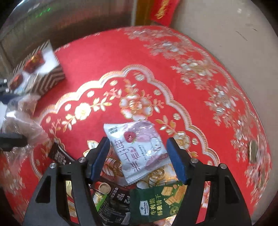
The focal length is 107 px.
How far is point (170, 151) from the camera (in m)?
0.10
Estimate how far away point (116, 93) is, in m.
0.17
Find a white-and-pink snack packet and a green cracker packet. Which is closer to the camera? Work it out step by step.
White-and-pink snack packet: at (139, 149), depth ≈ 11.8 cm
Green cracker packet: at (158, 202), depth ≈ 9.6 cm
Depths: 9.6 < 11.8
Answer: green cracker packet
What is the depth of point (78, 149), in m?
0.13
